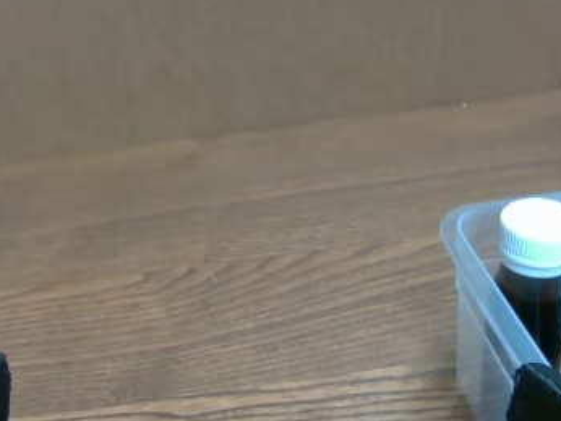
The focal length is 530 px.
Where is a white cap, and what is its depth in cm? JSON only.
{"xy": [539, 221], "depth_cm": 21.1}
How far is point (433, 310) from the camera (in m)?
0.33
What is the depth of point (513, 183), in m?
0.45
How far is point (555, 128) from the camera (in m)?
0.53
